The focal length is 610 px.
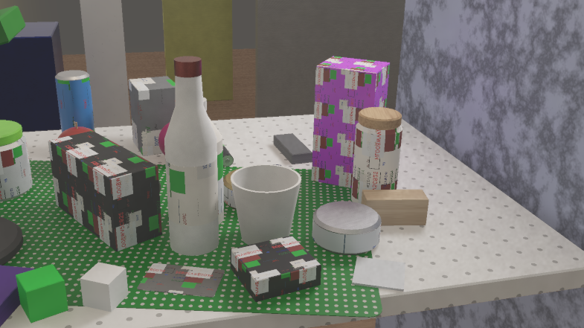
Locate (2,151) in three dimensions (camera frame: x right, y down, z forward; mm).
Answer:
(-391, -17, 821)

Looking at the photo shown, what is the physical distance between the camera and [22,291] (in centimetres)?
60.4

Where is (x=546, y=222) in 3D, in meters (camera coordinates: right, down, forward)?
(0.356, 0.081, 0.863)

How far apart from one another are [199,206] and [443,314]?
0.662 meters

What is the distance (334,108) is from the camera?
88.6 cm

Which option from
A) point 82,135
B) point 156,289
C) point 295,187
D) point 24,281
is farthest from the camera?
point 82,135

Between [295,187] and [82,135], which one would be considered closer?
[295,187]

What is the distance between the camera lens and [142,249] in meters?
0.741

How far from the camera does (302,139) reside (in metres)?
1.115

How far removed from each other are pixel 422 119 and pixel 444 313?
14.73 inches

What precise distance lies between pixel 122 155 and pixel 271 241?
0.220 metres

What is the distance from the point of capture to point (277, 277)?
0.649m

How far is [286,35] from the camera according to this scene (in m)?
2.904

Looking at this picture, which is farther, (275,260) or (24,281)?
(275,260)

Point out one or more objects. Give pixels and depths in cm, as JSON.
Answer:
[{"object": "card", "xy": [181, 280], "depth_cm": 68.1}, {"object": "box", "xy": [150, 111], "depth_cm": 99.7}, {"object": "cube", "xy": [42, 293], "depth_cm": 60.1}]

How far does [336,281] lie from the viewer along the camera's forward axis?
0.689m

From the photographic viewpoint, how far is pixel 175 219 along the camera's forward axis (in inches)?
28.27

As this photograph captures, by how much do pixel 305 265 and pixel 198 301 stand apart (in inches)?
4.74
